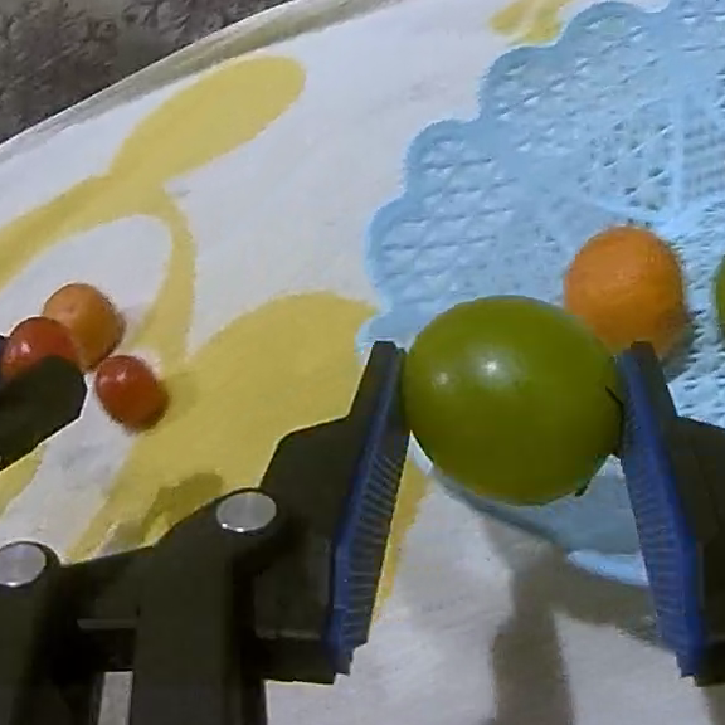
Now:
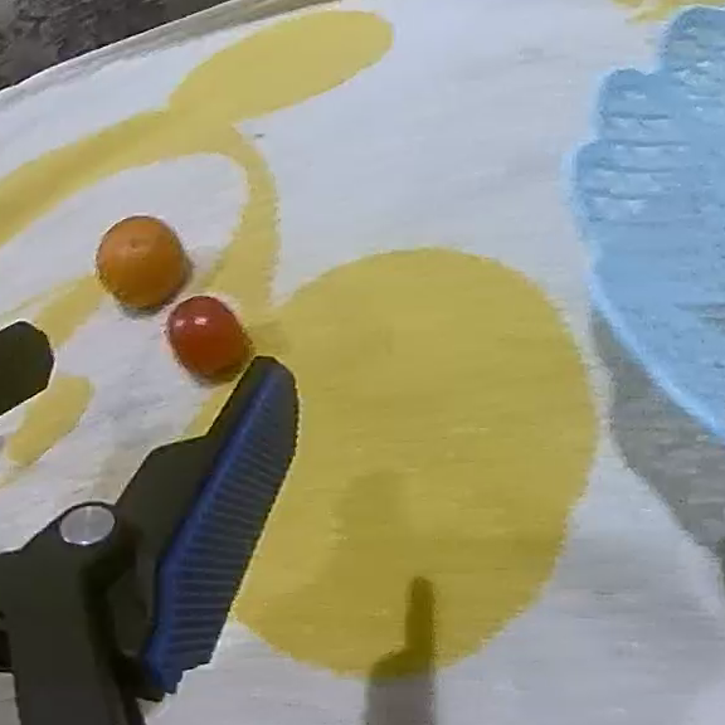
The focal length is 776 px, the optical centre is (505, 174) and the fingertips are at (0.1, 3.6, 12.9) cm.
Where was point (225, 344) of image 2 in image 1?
[142, 396]
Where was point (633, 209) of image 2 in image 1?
[447, 256]
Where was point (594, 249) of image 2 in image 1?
[386, 305]
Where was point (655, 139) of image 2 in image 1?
[475, 183]
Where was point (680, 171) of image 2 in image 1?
[503, 211]
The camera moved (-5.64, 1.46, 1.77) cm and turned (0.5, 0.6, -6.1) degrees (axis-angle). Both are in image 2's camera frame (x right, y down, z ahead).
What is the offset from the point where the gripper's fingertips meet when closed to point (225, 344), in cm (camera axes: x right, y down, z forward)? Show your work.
In image 1: (142, 396)
Lens distortion: too large to triangulate
Depth ≈ 25.5 cm
Right of the camera ≈ -9.8 cm
Down from the camera ≈ 6.0 cm
Offset = (right, down, depth) - fingertips = (-9.8, 6.0, 25.5) - (0.1, 3.6, 12.9) = (-9.9, 2.4, 12.6) cm
Between the fingers? no
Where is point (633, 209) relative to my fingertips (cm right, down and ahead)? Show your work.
In image 1: (447, 256)
Lens distortion: small
With the camera's turn undone = (447, 256) rotated by (-0.5, -0.6, 6.1) degrees = (430, 256)
Parallax in x = 430 - 633 = -203 px
Pixels from centre = 430 - 505 = -75 px
Depth = (focal length × move right - pixels from centre × move ahead) / parallax = (776 × (-5.64) - (-75) × 1.77) / (-203) = (-4376.64 - (-132.75)) / (-203) = -4243.89 / (-203) = 20.9 cm
Right of the camera = (x - centre x) × depth / focal length = (633 - 505) × 20.9 / 776 = 3.4 cm
Down from the camera = (y - centre y) × depth / focal length = (209 - 174) × 20.9 / 776 = 0.9 cm
Offset = (right, down, depth) - fingertips = (3.4, 0.9, 20.9) - (0.1, 3.6, 12.9) = (3.3, -2.7, 8.0) cm
Between the fingers? no
